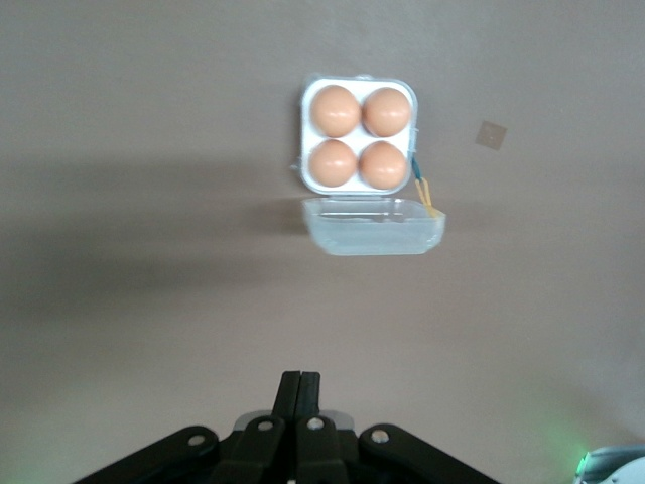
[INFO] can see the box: Yes.
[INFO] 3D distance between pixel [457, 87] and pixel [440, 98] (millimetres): 18
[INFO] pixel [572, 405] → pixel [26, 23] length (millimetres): 765
